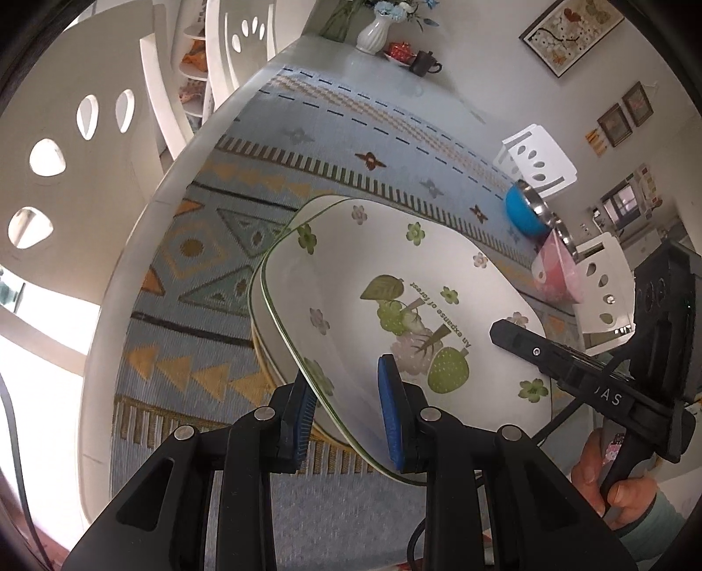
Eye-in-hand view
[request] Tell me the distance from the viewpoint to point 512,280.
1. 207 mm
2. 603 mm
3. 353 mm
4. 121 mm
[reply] 3
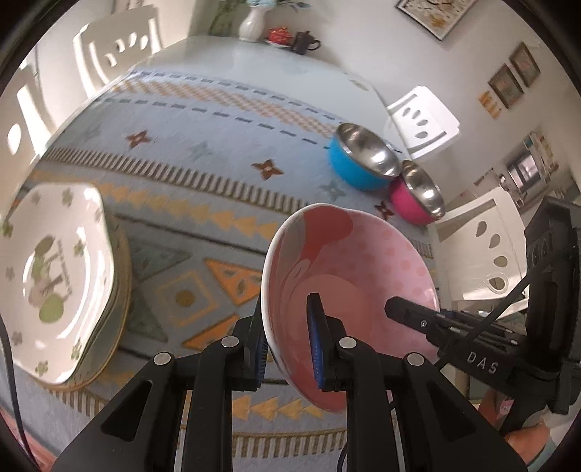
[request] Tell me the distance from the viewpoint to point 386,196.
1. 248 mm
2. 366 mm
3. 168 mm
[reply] 2
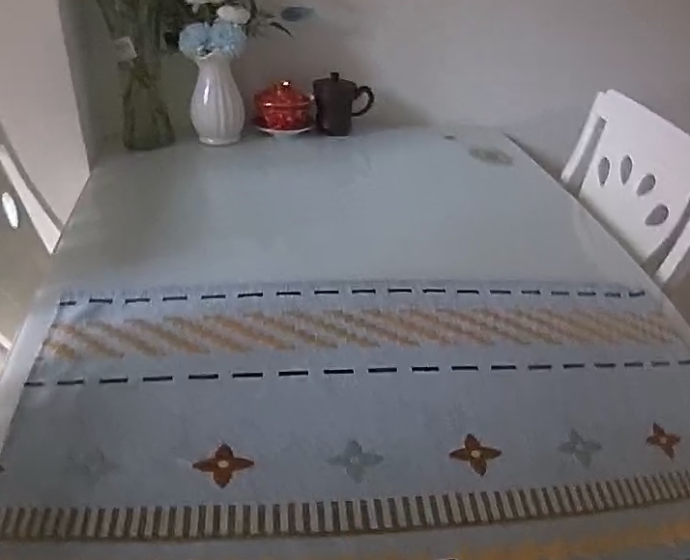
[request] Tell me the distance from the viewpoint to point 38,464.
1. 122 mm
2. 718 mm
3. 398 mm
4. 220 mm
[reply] 3
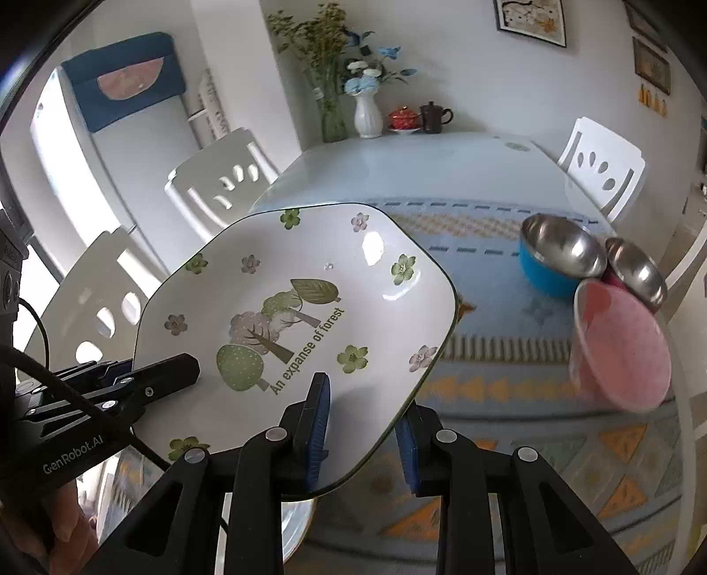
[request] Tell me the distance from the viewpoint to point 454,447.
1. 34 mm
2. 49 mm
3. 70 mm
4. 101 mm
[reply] 3
